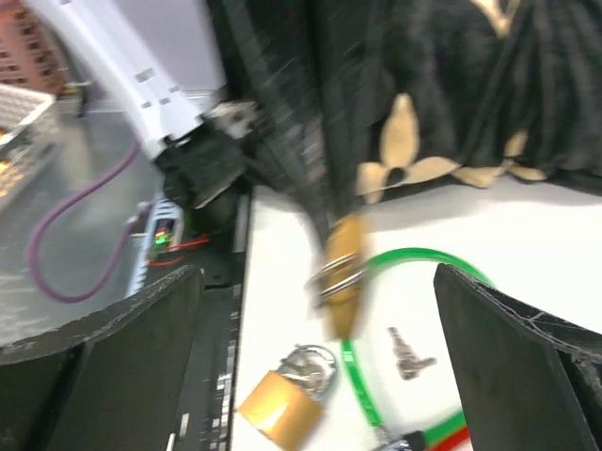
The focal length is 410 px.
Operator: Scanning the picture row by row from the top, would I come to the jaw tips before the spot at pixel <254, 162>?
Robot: No.
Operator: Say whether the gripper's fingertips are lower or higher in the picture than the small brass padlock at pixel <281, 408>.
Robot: In the picture, the gripper's fingertips appear higher than the small brass padlock at pixel <281, 408>.
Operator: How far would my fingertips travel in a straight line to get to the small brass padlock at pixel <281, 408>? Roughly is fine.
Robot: It measures 0.28 m.
